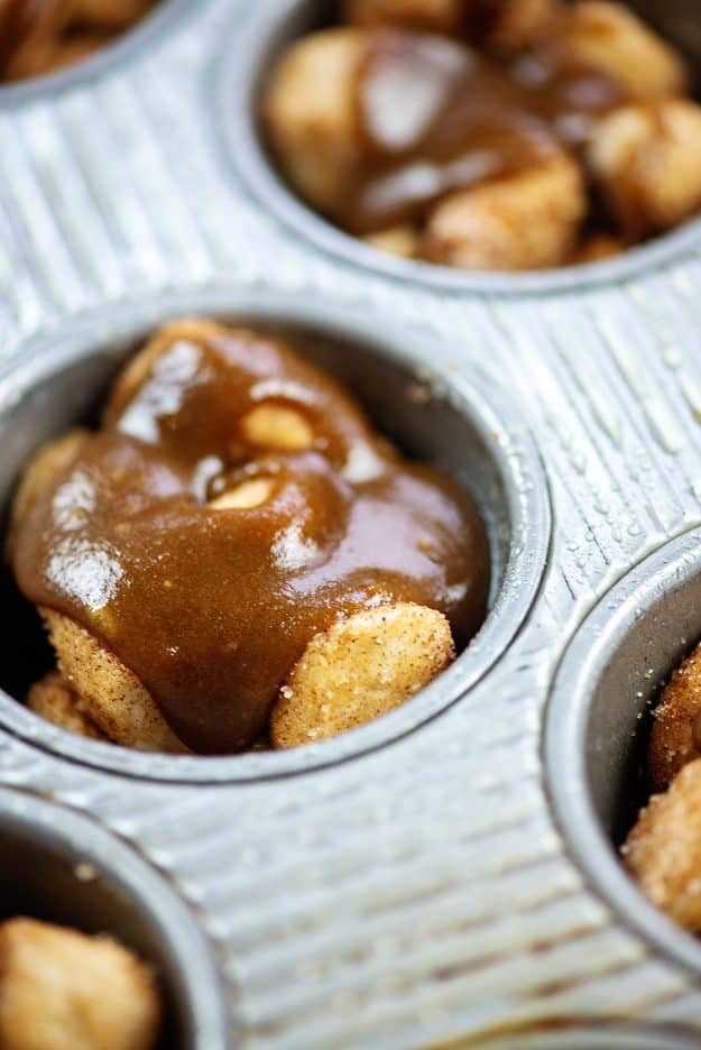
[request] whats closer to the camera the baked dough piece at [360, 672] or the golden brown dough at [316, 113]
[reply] The baked dough piece
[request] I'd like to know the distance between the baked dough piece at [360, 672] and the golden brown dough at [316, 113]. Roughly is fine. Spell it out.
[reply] Ten centimetres
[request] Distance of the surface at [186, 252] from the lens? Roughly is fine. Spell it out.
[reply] Twenty-seven centimetres
